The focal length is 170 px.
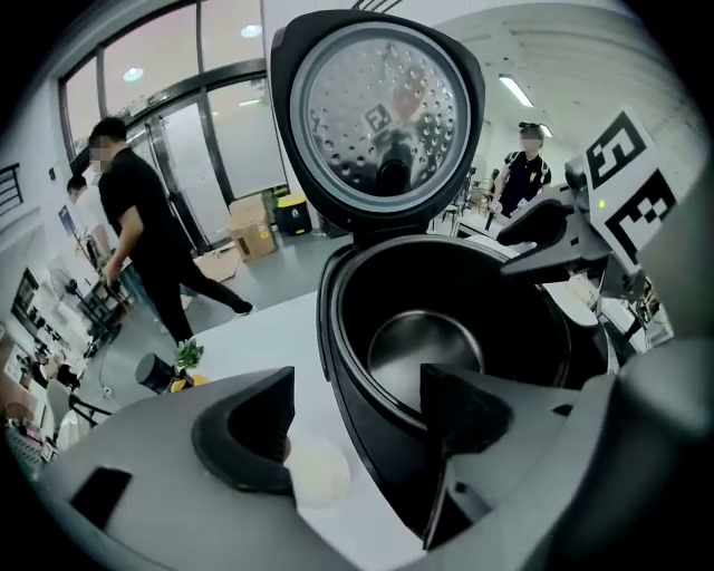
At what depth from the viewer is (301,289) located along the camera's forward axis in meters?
1.612

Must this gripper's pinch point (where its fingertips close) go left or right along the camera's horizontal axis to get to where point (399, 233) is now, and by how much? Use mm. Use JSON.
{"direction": "right", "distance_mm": 54}

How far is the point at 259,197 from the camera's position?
201.2 cm

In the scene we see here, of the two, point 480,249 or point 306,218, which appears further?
point 306,218

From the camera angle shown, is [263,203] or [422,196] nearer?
[422,196]

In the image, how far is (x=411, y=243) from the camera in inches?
6.89

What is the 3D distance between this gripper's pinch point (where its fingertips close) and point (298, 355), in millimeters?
255

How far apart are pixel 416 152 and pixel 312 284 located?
1.570 meters

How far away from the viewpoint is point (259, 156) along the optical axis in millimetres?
1923

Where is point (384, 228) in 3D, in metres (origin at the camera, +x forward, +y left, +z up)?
(0.232, -0.037, 0.081)

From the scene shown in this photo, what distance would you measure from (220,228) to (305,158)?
10.323 ft

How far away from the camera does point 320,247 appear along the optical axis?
7.050 ft

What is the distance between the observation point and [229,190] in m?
1.985

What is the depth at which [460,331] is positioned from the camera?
0.209 metres

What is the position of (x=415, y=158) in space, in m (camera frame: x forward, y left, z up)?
(0.186, -0.075, 0.166)

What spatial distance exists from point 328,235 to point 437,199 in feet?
7.279

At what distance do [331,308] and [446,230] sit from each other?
10.824ft

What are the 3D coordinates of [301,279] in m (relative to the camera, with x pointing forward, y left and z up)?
(1.713, 0.592, 0.057)

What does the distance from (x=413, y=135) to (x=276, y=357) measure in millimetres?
428

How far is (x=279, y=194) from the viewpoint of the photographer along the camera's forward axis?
7.992 ft

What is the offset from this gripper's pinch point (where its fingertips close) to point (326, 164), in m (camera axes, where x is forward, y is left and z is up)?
(0.052, 0.043, 0.187)

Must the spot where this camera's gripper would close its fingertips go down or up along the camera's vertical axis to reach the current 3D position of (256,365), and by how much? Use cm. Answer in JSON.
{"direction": "down", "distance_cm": 10.3}

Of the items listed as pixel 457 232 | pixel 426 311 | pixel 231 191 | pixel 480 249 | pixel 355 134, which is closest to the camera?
pixel 355 134

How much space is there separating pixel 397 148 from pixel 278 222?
8.945ft

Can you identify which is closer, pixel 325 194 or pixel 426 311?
pixel 325 194

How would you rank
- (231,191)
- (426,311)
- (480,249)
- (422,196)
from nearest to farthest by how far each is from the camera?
(480,249), (422,196), (426,311), (231,191)

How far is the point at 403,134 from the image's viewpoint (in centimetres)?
16.0
